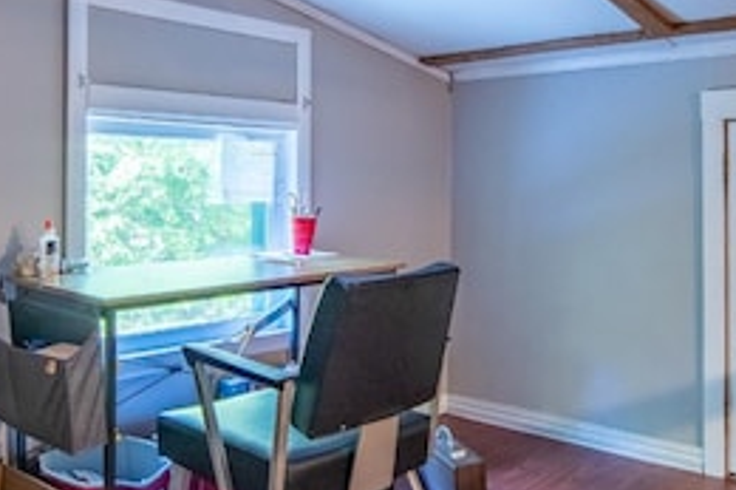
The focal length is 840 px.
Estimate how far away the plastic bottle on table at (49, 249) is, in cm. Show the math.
Edge pixels: (45, 219), (50, 279)
True size ≈ 18.0 cm
Size in pixels = √((50 − 45)² + (279 − 219)²) = 60 px
Depth = focal length × true size ÷ size in pixels = 840 × 18.0 ÷ 60 = 252.0 cm
